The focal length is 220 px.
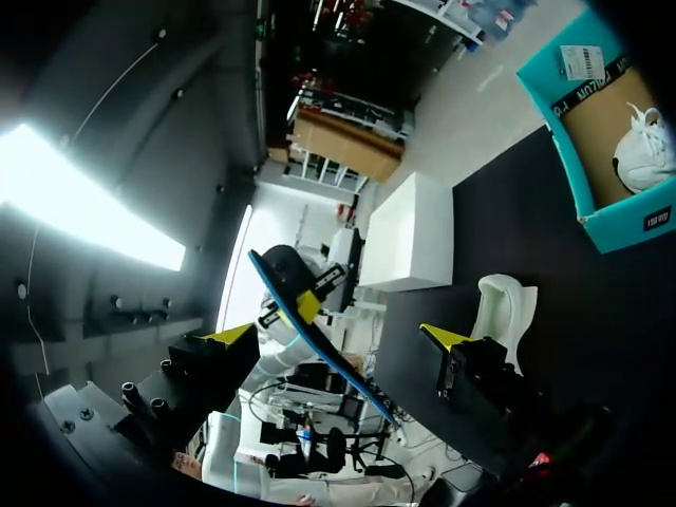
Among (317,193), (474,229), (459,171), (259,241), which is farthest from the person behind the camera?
(317,193)

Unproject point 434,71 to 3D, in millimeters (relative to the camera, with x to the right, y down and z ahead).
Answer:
(1436, -2693, 2353)

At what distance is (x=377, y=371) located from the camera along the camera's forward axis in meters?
0.81

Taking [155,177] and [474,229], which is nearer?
[474,229]

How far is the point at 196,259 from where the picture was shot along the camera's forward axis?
428.1 cm

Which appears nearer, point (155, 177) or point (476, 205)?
point (476, 205)

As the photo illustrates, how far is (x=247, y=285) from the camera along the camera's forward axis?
4.66 m

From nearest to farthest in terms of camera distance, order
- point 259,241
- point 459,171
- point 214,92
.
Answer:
point 459,171 → point 214,92 → point 259,241

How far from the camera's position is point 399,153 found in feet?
10.71

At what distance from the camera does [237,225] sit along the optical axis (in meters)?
4.79

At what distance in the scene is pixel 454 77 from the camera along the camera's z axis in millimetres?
1856

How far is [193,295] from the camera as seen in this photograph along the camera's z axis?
4280 mm

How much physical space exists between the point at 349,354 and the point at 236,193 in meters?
4.33

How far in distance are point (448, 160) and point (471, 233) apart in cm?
185.6

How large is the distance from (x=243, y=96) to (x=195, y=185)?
1.87 m

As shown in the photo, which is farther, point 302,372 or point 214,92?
point 302,372

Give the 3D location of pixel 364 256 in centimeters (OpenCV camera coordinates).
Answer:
(10.0, 2.7, 88.9)

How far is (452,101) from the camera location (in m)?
1.92

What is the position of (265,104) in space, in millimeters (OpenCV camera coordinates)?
(-1462, -2870, 3574)

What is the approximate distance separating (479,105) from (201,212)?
5024mm

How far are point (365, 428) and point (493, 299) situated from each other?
2.04 m

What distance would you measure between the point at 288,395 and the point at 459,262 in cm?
210.4

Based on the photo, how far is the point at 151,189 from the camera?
7.399ft
